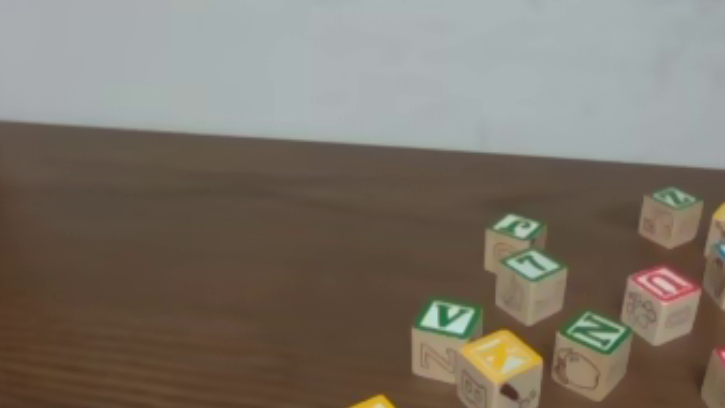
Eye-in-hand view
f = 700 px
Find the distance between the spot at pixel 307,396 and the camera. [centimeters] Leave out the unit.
35.0
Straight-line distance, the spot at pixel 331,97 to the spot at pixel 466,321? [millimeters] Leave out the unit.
334
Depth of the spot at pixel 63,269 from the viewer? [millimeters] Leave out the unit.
472
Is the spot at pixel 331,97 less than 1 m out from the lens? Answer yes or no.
Yes.
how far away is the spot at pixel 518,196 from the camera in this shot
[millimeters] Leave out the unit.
538
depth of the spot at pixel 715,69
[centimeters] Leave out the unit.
54.2
